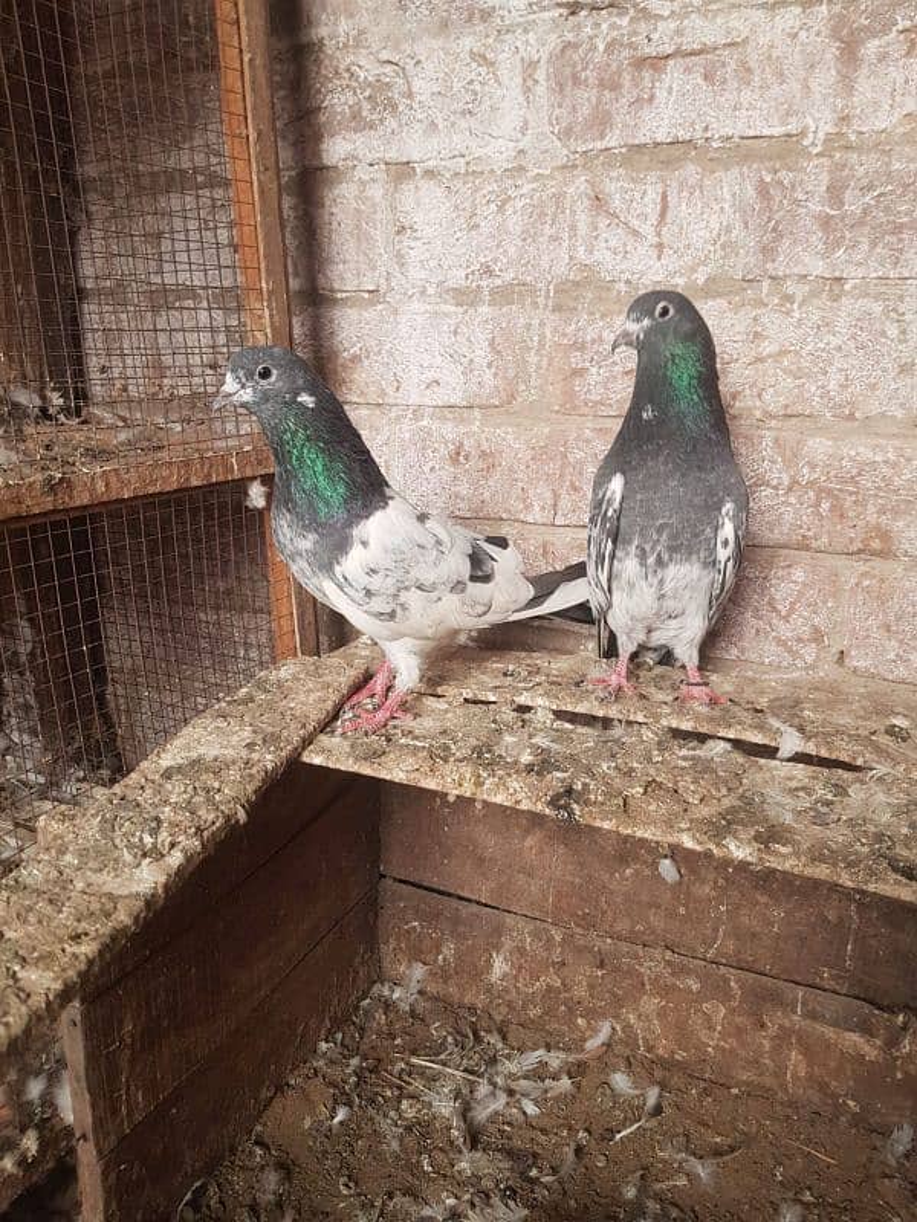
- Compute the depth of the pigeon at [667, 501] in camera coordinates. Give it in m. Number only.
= 0.748
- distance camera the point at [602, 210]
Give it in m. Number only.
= 0.813
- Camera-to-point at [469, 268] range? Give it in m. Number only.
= 0.865
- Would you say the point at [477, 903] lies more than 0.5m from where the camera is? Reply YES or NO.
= YES
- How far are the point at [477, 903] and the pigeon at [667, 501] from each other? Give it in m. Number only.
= 0.396
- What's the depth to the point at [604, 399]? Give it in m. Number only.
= 0.850
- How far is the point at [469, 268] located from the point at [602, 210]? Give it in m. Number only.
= 0.119
